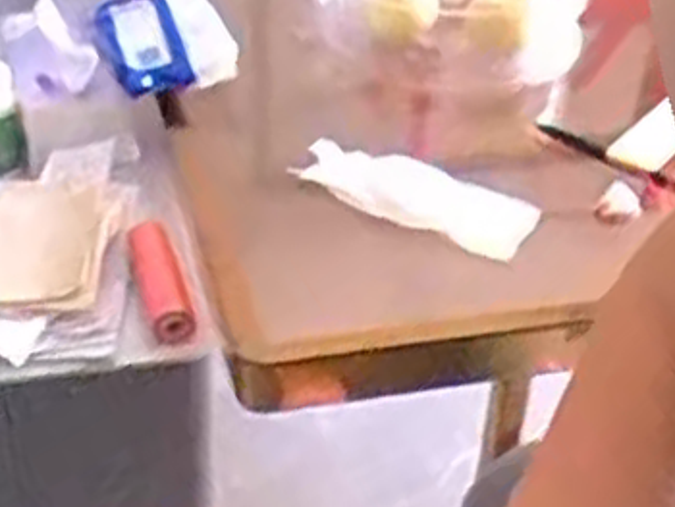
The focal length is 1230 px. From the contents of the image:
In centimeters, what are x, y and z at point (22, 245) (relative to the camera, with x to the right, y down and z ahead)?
(-23.3, -0.6, 90.0)

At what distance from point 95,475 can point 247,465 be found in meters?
0.344

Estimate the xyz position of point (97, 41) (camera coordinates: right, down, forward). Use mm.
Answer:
(-190, -167, 976)

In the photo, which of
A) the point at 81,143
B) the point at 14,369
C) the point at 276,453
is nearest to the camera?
the point at 14,369

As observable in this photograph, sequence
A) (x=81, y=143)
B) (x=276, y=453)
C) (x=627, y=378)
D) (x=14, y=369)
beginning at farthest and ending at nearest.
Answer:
(x=276, y=453) > (x=81, y=143) > (x=14, y=369) > (x=627, y=378)

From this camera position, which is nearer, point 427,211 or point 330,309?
point 427,211

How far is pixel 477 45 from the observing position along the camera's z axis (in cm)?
104.6

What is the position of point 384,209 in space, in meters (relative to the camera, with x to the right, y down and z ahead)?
(0.033, -0.031, 0.879)

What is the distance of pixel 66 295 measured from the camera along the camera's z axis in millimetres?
848

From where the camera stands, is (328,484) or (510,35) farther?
(328,484)

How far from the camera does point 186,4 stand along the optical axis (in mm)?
1040

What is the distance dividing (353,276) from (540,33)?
0.614 metres

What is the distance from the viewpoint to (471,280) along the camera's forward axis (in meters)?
1.675

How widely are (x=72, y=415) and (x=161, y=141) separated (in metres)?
0.270

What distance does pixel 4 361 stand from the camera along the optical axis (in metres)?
0.812

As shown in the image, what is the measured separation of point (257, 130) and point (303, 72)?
0.090m

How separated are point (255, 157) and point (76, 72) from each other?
1.666ft

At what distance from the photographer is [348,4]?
3.507 ft

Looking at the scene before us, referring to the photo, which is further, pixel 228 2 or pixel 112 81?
pixel 228 2

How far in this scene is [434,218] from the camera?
0.857 metres

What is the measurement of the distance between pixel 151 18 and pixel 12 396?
364mm

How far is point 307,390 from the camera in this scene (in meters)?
0.812

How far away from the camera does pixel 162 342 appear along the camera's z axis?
2.720 feet
